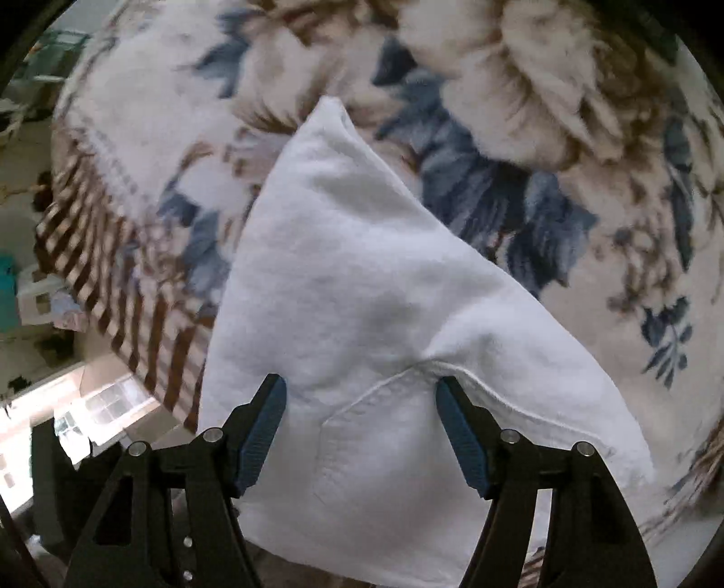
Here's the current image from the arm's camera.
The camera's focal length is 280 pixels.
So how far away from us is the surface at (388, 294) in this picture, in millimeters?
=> About 118 mm from the camera.
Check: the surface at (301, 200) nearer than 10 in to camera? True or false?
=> true
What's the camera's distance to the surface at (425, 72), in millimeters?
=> Close to 114 mm.
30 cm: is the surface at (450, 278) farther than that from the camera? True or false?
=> false
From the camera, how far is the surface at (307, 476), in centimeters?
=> Depth: 13.1 cm.
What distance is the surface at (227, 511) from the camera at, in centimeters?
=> Close to 4.6 cm.
